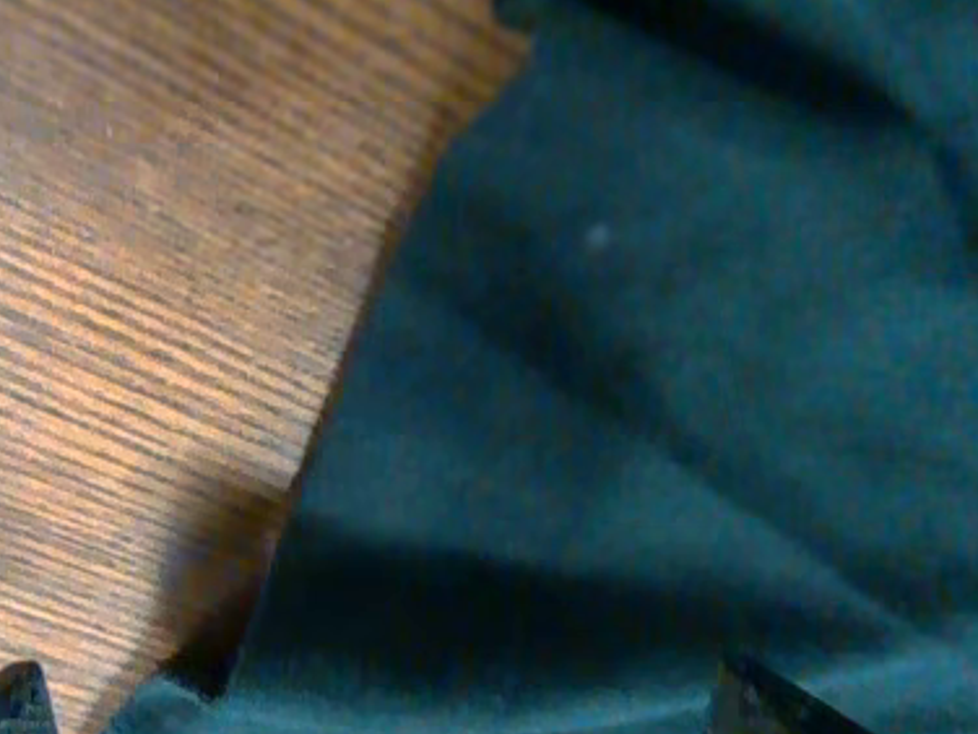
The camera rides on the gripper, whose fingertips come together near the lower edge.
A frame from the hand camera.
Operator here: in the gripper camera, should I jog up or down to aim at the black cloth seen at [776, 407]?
Up
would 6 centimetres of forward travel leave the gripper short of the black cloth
No
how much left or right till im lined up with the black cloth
5.0 centimetres to the right
